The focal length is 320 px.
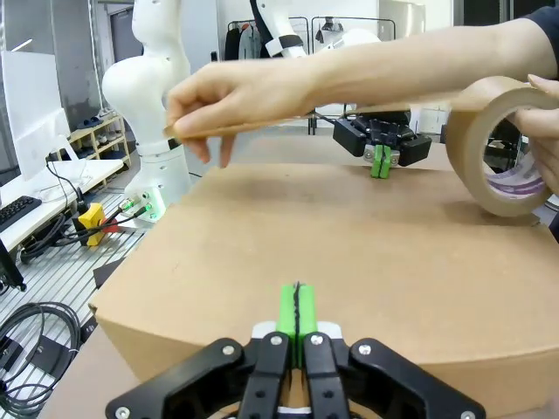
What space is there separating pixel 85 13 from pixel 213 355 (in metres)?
3.954

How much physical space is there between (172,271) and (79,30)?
146.74 inches

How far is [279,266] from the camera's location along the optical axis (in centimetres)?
20.2

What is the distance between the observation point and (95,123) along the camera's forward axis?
2574 millimetres

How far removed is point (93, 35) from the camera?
2.697m

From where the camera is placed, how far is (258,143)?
77.0 centimetres

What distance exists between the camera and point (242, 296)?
0.588 feet

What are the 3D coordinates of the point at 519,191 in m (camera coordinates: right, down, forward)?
(0.222, -0.023, 0.228)

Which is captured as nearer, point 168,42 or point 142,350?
point 142,350

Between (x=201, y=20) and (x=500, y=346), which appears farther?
(x=201, y=20)

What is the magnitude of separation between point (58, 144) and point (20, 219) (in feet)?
0.986

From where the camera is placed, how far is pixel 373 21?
2.982 meters

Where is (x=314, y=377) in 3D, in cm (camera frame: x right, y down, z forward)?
(1.1, 5.3, 9.3)

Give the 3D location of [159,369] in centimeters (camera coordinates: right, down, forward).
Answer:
(-8.0, 10.2, 17.9)

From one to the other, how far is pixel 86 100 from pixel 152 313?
11.851ft

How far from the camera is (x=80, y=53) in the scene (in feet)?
8.470

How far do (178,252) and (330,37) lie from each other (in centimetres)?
362.9

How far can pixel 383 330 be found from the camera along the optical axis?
0.150 m

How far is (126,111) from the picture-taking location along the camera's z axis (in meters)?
0.543

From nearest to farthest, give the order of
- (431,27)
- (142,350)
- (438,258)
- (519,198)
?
(142,350), (438,258), (519,198), (431,27)

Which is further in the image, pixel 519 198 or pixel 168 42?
pixel 168 42

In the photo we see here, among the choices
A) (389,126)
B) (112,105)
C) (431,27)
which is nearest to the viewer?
(389,126)

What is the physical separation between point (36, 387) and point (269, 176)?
0.482 meters
